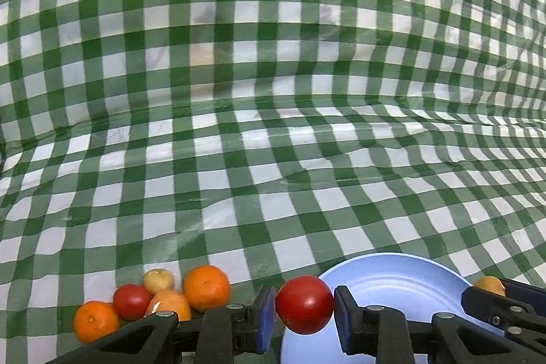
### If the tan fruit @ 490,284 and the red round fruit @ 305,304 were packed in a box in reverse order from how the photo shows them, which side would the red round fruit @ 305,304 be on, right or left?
right

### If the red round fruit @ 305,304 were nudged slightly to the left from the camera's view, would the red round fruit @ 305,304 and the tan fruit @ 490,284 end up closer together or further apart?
further apart

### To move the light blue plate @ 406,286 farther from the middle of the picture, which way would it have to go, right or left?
right

